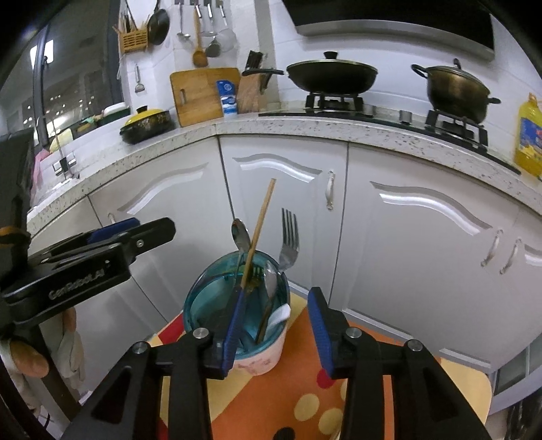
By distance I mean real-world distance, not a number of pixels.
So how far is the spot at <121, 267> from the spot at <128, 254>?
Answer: 17 millimetres.
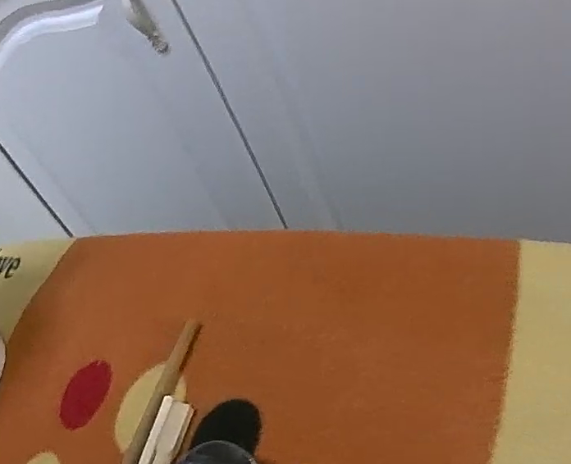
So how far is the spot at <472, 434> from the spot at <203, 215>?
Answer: 609 millimetres.
